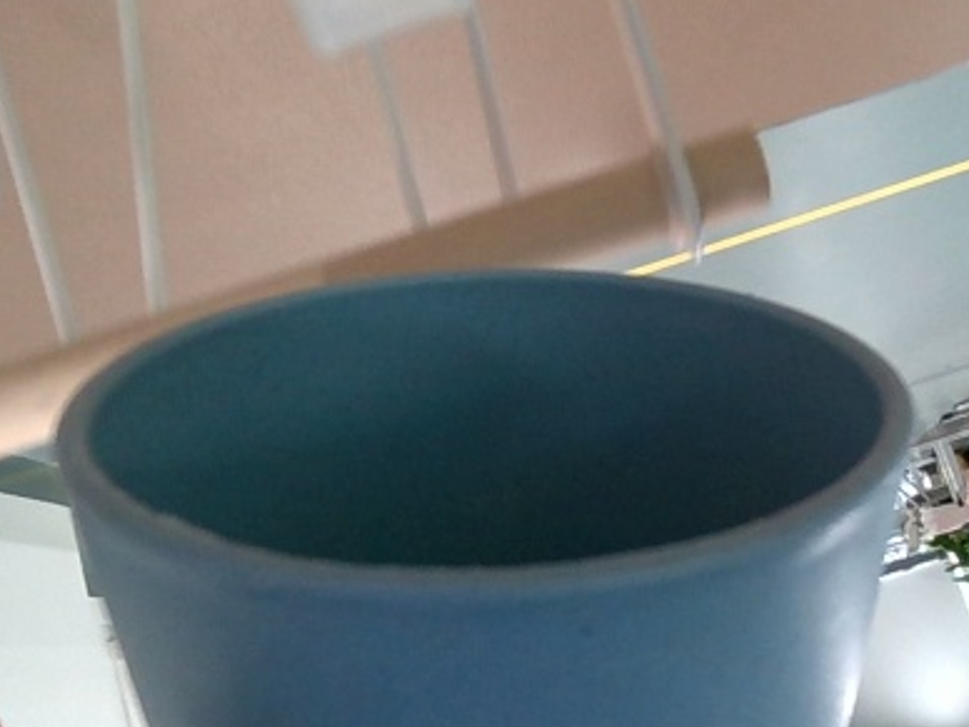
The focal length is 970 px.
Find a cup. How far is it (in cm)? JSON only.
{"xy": [490, 673], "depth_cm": 7.0}
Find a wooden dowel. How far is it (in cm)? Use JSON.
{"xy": [1, 415], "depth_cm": 15.6}
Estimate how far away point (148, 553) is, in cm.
7.0
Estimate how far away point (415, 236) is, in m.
0.154
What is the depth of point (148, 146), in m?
0.359
